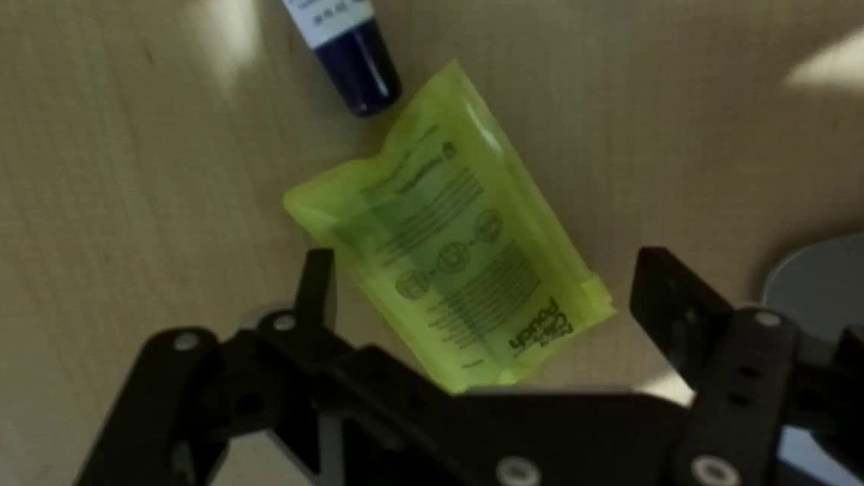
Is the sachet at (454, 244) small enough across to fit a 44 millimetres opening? no
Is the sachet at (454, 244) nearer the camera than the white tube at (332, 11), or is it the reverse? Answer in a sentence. Between the white tube at (332, 11) and the sachet at (454, 244), the nearer to the camera turns out to be the white tube.
